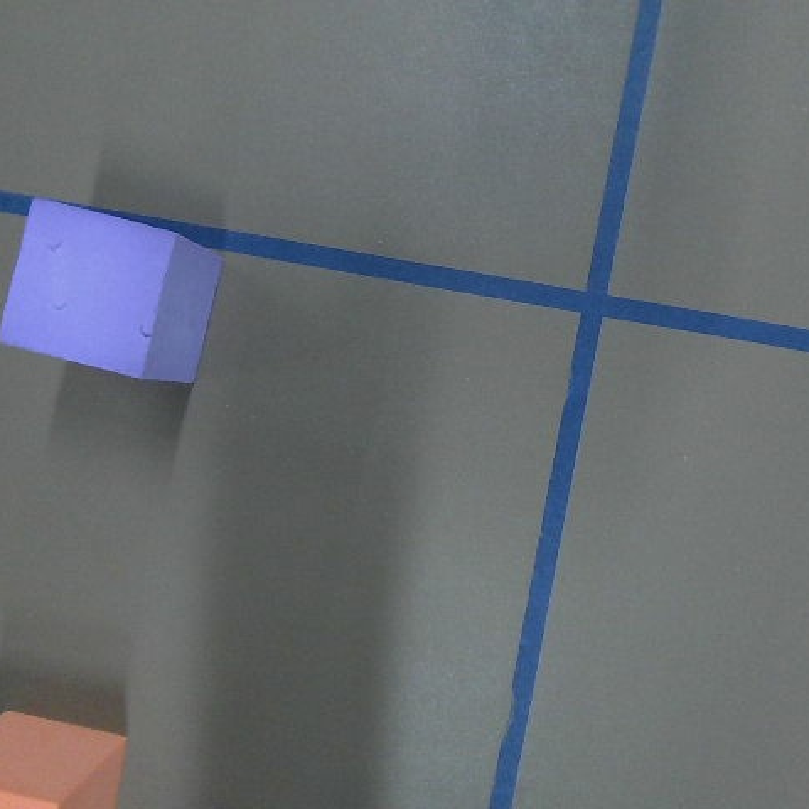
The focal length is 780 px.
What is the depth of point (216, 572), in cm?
36.4
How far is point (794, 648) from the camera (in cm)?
35.2
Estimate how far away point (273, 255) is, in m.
0.36
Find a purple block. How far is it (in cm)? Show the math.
Location: (112, 294)
Edges: (16, 269), (207, 317)
Size in the image = sqrt((207 - 16)^2 + (317 - 269)^2) = 197 px
True size ≈ 7.9 cm
Distance = focal length * true size / size in the image = 780 * 7.9 / 197 = 31.3 cm
